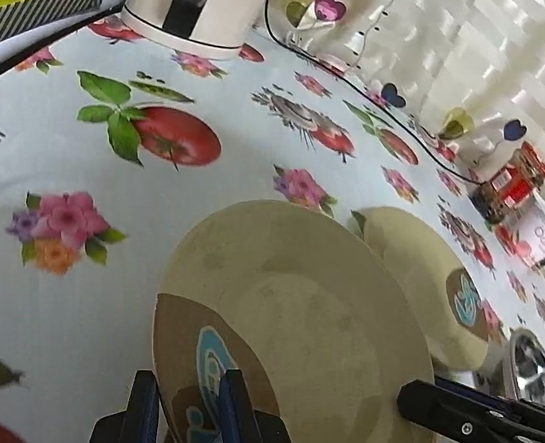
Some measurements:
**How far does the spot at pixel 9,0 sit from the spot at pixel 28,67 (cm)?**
Approximately 11.8 centimetres.

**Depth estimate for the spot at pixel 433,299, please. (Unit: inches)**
Approximately 12.0 inches.

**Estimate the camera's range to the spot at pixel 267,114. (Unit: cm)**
Approximately 36.5 centimetres.

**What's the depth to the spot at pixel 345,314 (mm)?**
Approximately 189 millimetres.

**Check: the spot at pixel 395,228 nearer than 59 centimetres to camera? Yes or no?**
Yes.

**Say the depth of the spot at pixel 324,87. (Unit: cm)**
Approximately 52.0 centimetres.

